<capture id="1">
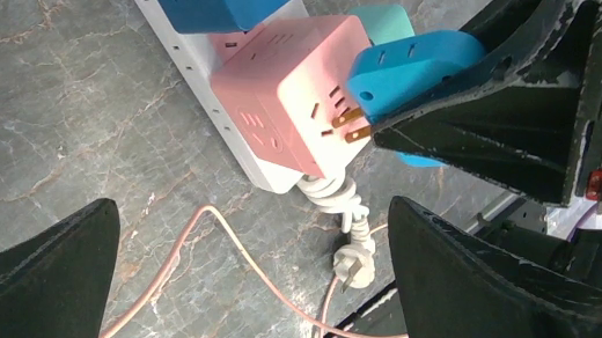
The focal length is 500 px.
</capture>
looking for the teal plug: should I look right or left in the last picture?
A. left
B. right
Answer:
B
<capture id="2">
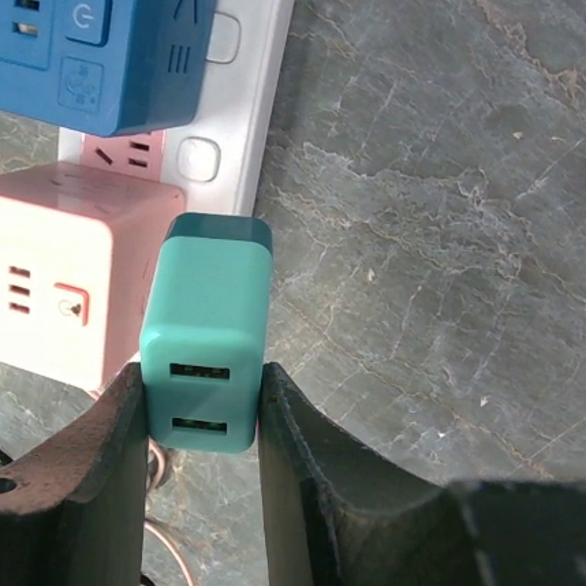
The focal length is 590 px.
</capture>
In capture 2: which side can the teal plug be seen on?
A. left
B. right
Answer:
A
